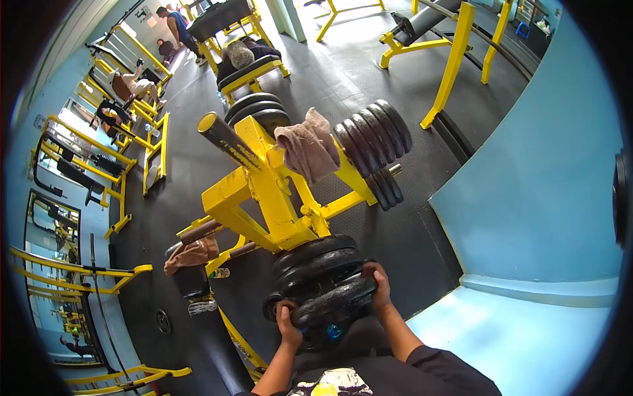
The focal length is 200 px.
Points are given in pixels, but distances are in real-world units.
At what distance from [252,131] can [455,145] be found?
4.921 ft

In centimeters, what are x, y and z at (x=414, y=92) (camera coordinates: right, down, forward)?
(89.7, -100.6, 155.2)

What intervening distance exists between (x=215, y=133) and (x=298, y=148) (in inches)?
7.64

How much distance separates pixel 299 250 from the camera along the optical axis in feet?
1.508

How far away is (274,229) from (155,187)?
7.919 feet

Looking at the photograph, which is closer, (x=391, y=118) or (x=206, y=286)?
(x=391, y=118)

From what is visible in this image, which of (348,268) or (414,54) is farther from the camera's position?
(414,54)

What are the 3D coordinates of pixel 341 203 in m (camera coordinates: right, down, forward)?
(0.129, 0.017, 1.105)

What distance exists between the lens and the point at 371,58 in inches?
69.61

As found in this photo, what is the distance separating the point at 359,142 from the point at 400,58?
174.1cm

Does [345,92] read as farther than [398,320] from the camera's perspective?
Yes

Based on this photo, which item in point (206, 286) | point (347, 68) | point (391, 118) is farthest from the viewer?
point (347, 68)

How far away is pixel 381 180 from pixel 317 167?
21.06 inches

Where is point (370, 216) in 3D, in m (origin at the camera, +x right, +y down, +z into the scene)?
(0.365, 0.113, 1.370)

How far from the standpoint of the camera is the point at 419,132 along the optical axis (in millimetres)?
1455

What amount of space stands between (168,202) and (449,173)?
2.865 m

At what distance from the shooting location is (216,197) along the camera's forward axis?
0.486 metres

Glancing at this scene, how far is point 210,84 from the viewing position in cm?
210.5

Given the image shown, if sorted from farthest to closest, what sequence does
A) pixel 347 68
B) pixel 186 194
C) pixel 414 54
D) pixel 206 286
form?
pixel 186 194 → pixel 347 68 → pixel 414 54 → pixel 206 286

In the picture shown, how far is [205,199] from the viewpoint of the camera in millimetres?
494

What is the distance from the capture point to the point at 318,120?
18.72 inches

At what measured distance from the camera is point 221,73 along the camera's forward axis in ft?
4.730

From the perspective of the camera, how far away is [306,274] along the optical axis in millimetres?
431
